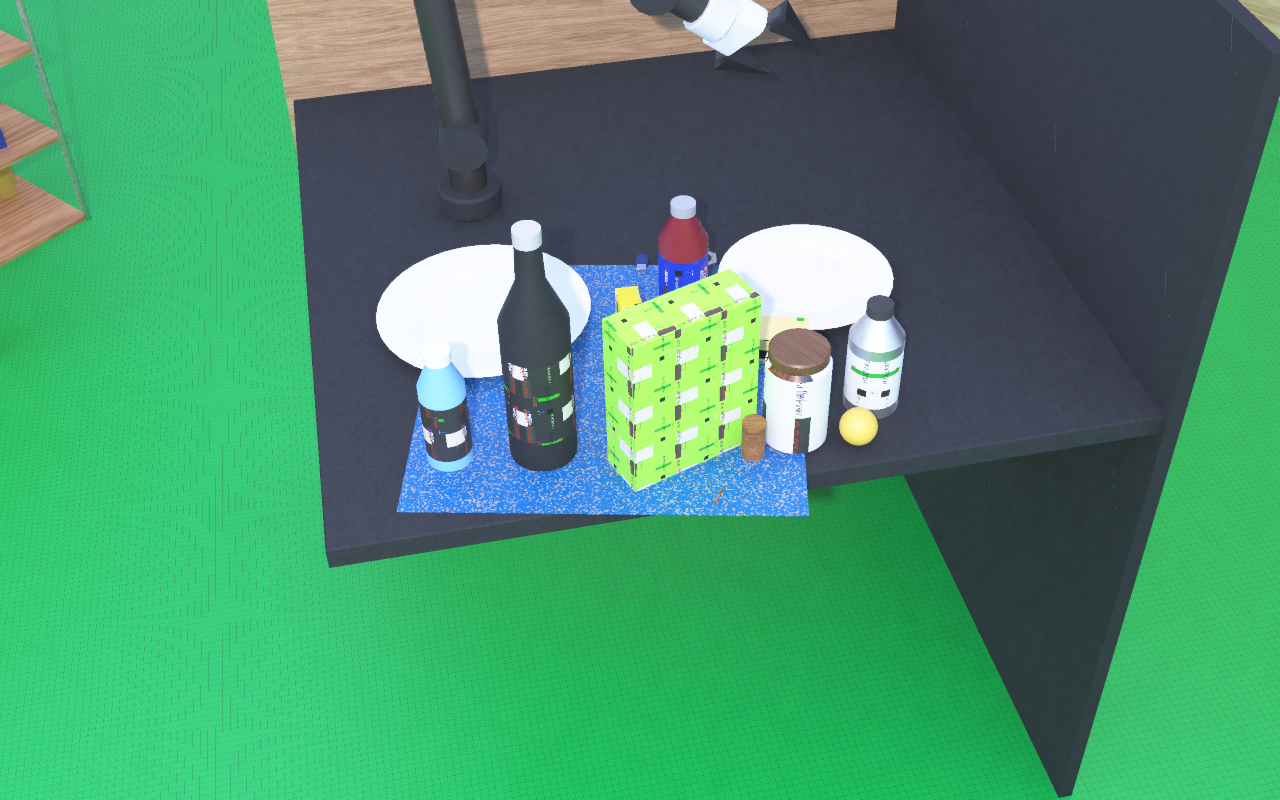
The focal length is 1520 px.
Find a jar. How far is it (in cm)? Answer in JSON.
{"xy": [797, 390], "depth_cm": 163.0}
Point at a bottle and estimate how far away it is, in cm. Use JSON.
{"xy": [682, 247], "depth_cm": 179.3}
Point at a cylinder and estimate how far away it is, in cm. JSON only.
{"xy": [753, 437], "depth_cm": 166.8}
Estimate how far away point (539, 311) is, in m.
1.55
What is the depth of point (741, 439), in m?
1.69
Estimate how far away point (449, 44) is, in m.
1.89
